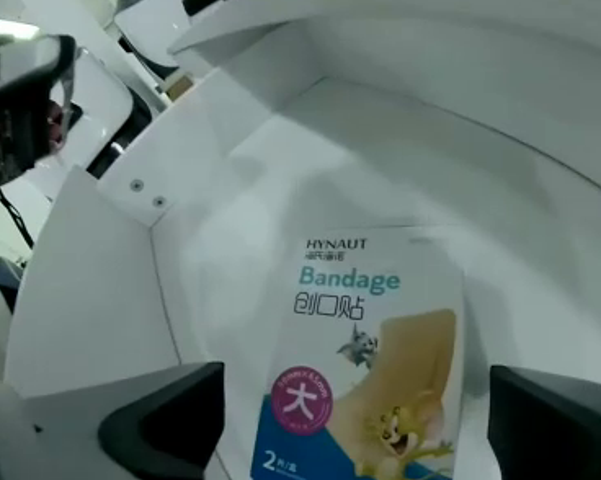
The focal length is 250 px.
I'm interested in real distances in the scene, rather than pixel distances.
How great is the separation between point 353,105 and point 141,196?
0.27 m

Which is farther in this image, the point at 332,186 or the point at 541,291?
the point at 332,186

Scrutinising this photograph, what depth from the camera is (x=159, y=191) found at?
0.962 ft

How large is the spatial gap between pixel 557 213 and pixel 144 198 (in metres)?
0.39

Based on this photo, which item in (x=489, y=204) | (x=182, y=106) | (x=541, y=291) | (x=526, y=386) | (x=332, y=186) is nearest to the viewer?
(x=526, y=386)

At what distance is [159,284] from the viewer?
0.25 metres

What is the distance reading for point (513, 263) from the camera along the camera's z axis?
0.10 m

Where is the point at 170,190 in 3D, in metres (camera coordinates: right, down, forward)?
(-0.163, -0.062, 0.298)

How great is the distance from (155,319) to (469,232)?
10.26 inches

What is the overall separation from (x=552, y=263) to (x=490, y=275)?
3.6 centimetres

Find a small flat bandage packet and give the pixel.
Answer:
[366, 379]

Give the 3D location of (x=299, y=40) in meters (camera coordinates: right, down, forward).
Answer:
(-0.009, -0.220, 0.233)

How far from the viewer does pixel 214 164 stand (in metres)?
0.30

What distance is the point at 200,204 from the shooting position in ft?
0.90

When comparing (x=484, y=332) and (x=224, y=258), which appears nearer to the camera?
(x=484, y=332)

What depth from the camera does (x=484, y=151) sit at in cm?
13.3

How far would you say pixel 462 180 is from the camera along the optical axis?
134mm

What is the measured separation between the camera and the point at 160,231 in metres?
0.30
